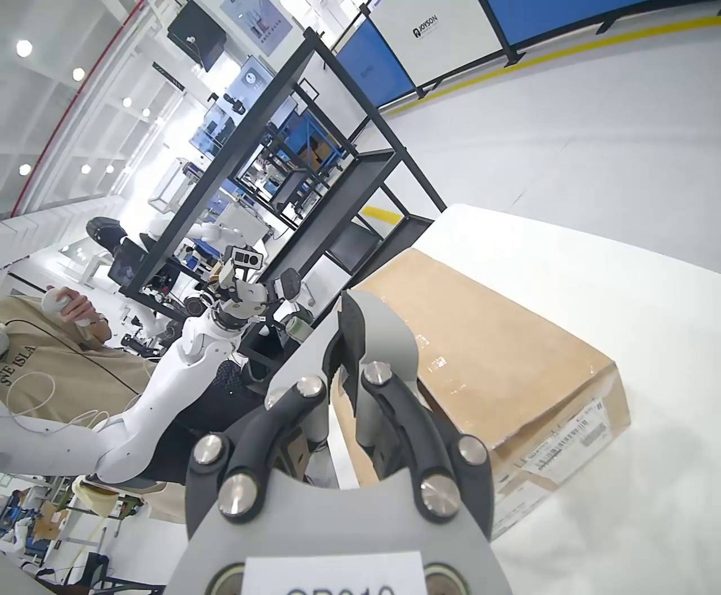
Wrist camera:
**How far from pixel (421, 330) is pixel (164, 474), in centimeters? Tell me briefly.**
The segment joining pixel (164, 474) and pixel (421, 330) has a length of 87.1 centimeters.

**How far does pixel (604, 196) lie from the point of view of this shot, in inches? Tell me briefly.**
Relative to the camera, pixel (604, 196) sits at a depth of 38.8 inches.

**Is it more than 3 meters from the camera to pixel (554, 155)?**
No.

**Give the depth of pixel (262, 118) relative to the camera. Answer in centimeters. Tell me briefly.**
Looking through the camera, pixel (262, 118) is about 66.2 centimeters away.

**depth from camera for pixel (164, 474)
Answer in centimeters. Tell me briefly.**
The depth of pixel (164, 474) is 75.8 centimeters.

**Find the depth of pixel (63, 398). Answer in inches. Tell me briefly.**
The camera sees pixel (63, 398) at a depth of 25.4 inches.

